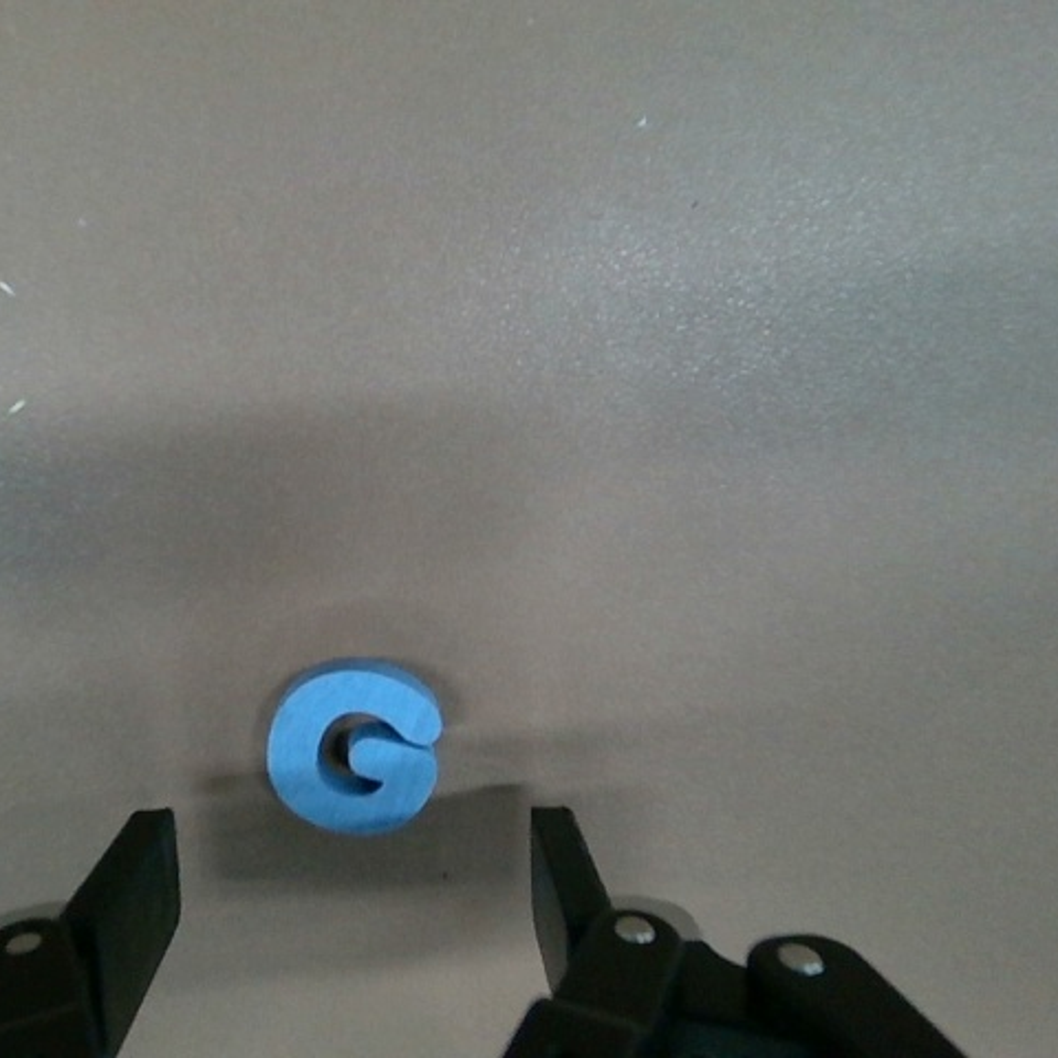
Q: Give your best guess for how wide the blue letter located at column 351, row 752 is.
A: ~30 mm
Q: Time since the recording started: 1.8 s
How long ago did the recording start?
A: The recording started 1.8 seconds ago.
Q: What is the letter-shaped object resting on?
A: A plain greyish surface
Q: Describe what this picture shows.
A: A blue letter G lies on a plain greyish surface, with the black jaws of a gripper reaching in from the bottom edge.
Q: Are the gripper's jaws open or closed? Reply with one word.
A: Open
